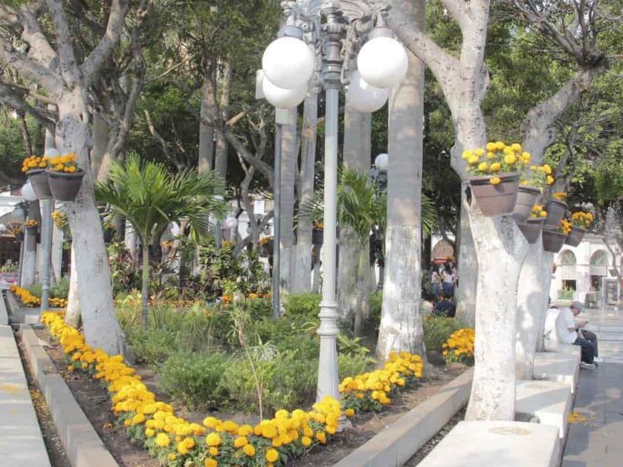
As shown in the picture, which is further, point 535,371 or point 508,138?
point 508,138

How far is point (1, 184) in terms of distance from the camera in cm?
3408

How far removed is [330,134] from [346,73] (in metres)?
1.18

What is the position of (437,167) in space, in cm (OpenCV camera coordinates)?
(440, -232, 2886)

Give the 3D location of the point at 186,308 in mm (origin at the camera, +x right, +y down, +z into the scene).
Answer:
(-2086, 1243, 13768)

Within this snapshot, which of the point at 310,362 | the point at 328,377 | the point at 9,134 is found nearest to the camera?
the point at 328,377

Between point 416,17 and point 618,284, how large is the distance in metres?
33.6

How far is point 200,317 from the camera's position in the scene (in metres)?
11.8

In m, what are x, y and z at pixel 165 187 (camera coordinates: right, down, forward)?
(-1.88, -0.59, 10.62)

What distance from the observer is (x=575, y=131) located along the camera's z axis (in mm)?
17399

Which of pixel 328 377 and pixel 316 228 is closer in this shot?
pixel 328 377

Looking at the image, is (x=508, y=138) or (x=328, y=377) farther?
(x=508, y=138)

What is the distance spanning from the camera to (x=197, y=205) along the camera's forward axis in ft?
36.8

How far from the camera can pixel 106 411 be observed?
731 cm

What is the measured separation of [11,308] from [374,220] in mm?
10882

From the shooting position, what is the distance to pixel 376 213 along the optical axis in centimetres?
1284

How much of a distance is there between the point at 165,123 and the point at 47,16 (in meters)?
11.7

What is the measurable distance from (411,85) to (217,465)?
6.88 m

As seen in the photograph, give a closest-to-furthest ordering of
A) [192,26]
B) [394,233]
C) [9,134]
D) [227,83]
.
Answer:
[394,233] < [192,26] < [227,83] < [9,134]

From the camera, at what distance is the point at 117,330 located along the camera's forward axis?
31.1 ft

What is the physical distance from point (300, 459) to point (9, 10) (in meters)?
7.87

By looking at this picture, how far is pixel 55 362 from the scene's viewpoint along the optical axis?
32.8 ft

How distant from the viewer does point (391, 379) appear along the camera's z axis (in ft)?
26.4
